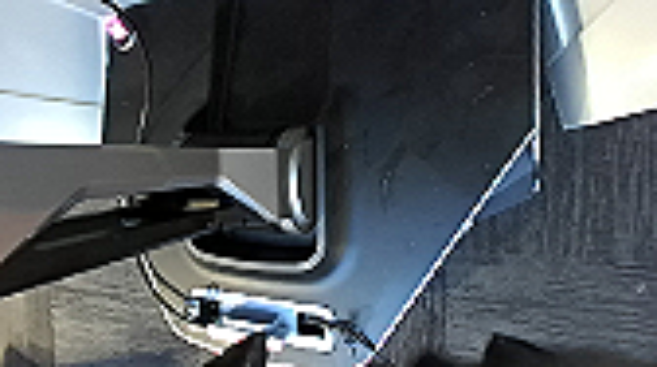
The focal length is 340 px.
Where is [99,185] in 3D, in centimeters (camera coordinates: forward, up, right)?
(19.6, 0.1, -12.6)

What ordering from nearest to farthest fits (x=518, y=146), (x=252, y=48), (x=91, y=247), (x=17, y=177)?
(x=17, y=177)
(x=91, y=247)
(x=518, y=146)
(x=252, y=48)

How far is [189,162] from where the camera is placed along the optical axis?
26.0 centimetres

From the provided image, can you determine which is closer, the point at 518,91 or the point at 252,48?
the point at 518,91

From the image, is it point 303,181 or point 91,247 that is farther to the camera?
point 303,181

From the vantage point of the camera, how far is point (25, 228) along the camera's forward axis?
161mm

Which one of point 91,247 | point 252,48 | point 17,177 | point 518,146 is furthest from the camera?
point 252,48

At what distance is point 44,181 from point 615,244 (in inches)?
29.79

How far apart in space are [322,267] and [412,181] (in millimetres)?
151

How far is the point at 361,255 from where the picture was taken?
1.333 feet

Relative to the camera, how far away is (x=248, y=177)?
0.311m

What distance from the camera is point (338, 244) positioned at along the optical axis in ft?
1.362

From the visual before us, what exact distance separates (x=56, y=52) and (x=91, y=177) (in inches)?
26.54

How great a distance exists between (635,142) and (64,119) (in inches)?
40.94

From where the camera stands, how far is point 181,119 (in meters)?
0.522

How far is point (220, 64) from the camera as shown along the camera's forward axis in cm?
52.0

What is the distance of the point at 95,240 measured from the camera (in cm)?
20.9

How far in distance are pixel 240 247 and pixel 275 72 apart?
0.854 feet

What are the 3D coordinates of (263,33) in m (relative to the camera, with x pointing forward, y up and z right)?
(0.518, 0.234, -0.084)

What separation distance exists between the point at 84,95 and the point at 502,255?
90.2cm

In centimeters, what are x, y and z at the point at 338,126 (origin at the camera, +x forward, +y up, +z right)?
(42.3, 7.4, 2.4)

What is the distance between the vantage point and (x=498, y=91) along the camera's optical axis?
36.2 centimetres

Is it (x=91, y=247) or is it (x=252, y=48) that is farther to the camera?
(x=252, y=48)
